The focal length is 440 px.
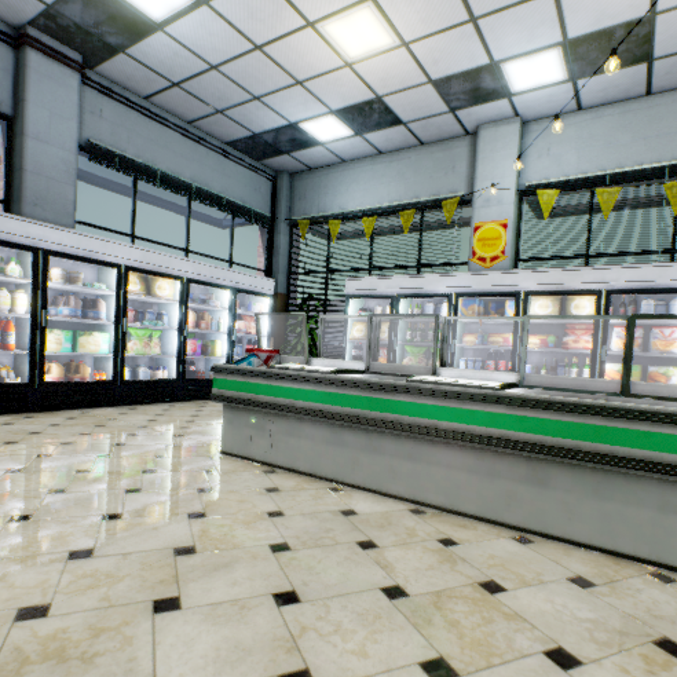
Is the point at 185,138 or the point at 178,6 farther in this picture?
the point at 185,138

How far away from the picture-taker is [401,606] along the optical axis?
5.40 feet

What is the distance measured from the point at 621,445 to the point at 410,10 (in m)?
5.47

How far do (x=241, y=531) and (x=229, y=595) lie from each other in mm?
597

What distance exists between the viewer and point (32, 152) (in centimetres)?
617

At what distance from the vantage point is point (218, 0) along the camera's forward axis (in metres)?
5.49

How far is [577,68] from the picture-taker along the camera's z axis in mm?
6210

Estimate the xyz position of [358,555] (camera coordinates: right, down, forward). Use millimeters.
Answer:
(98, 1053, 2058)

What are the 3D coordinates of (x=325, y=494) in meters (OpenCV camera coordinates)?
(-0.09, 1.07, 2.92)

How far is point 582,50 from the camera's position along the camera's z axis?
5869 mm

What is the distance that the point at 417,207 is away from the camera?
28.1ft

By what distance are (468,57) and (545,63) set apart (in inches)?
41.5

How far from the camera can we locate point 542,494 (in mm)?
2413

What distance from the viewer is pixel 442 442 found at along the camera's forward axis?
9.05ft

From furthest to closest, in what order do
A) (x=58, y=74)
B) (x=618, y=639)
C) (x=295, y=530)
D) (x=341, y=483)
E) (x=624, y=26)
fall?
(x=58, y=74)
(x=624, y=26)
(x=341, y=483)
(x=295, y=530)
(x=618, y=639)

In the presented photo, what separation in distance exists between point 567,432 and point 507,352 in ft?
16.5

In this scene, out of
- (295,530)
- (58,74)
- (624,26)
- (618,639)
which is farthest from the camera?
(58,74)

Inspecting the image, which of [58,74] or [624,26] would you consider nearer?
[624,26]

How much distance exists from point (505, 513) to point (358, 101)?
6874 mm

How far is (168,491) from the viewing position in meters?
2.81

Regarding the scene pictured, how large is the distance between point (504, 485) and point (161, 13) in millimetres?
6632

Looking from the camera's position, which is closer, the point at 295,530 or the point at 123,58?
the point at 295,530

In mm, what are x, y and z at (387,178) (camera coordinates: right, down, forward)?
(992, -3184, 9099)
